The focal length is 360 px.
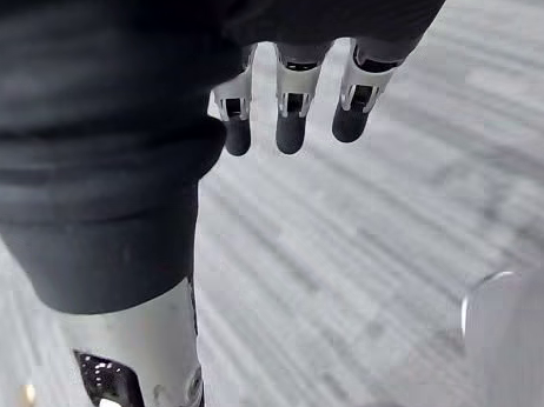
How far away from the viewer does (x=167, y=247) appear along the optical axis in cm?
6.3

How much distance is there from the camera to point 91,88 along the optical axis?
0.046m

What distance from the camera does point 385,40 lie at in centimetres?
9.2

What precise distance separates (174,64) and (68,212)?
2.7cm

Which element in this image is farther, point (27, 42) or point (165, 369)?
point (165, 369)

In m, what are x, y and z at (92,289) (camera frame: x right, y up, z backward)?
(-0.032, -0.015, -0.060)

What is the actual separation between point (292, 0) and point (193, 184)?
0.122ft

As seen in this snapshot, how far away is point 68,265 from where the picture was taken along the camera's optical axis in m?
0.058

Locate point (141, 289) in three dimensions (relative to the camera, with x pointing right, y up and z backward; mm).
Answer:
(-24, -16, -64)

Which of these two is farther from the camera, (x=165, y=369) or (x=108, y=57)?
(x=165, y=369)

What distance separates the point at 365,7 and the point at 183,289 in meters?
0.067

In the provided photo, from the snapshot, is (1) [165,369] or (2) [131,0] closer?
(2) [131,0]

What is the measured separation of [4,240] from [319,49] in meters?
0.112

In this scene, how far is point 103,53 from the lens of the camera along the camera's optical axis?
0.148 ft

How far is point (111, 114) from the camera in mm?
49

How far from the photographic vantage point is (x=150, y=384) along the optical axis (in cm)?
7.3

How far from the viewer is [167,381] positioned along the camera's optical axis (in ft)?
0.247

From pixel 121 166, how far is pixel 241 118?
0.131 meters

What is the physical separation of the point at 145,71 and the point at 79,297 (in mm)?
40

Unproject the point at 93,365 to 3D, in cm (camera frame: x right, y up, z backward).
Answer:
(-3.7, -3.3, -6.9)

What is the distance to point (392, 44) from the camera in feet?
0.323
